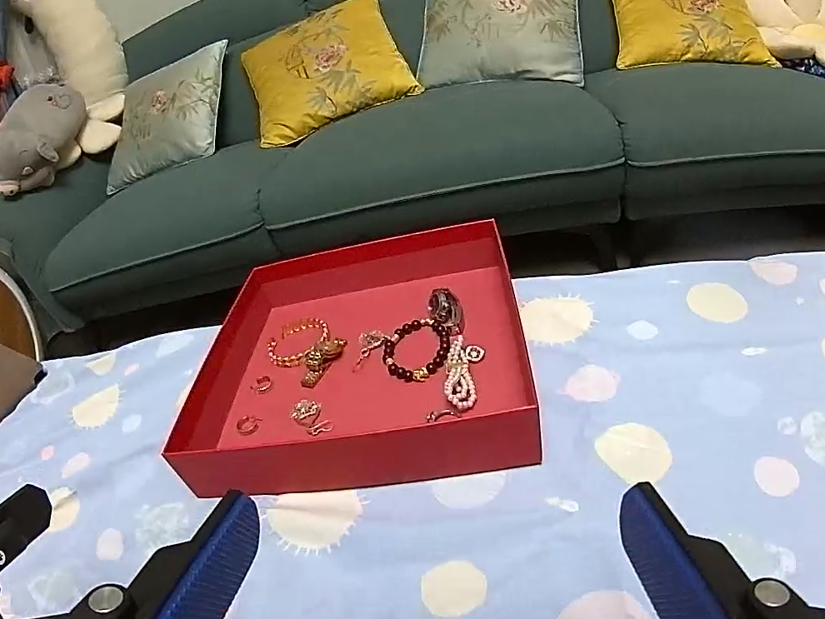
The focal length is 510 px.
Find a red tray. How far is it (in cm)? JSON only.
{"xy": [372, 286], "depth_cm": 49.4}
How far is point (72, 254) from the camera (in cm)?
105.3
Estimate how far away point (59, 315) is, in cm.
115.7
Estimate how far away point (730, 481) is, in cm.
25.3
